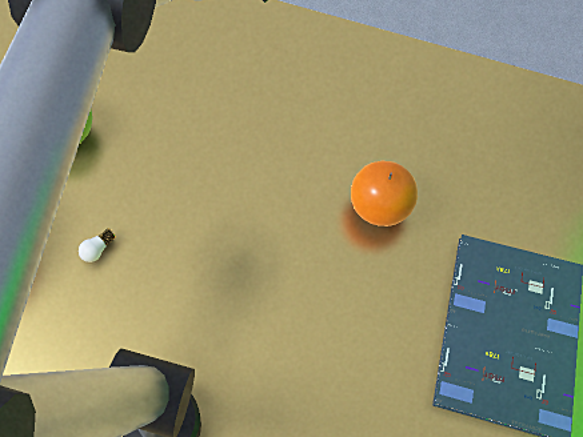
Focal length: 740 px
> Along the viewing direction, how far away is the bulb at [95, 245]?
73.7 centimeters
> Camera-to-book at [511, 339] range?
73.8 centimeters
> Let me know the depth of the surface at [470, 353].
72.8 centimeters
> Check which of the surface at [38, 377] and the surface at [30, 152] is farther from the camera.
The surface at [38, 377]
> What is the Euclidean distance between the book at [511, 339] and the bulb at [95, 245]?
41.6 centimeters
